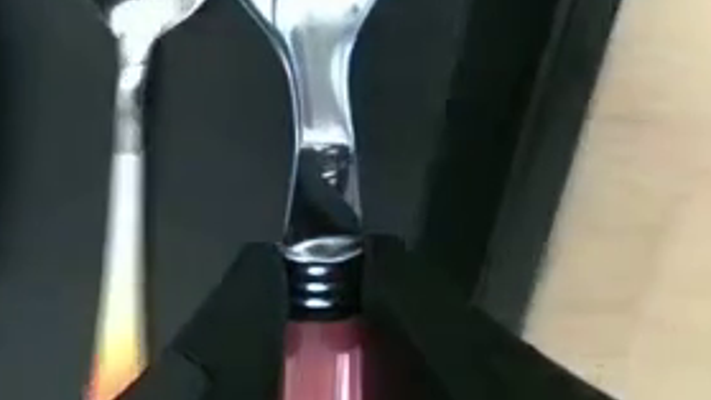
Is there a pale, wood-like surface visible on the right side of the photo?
Yes, a pale, wood-like surface is visible on the right side.
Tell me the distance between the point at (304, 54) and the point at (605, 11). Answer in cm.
8.0cm
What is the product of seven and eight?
The product of seven and eight is fifty-six.
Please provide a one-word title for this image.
Utensils
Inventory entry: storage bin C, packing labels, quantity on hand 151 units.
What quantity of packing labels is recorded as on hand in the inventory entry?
The recorded quantity on hand is 151 units.
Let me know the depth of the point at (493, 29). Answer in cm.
15.7cm
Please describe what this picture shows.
The picture shows two shiny metal utensils with coloured handles against a dark surface, with black gripper fingers at the bottom and a pale wood-like surface to the right.
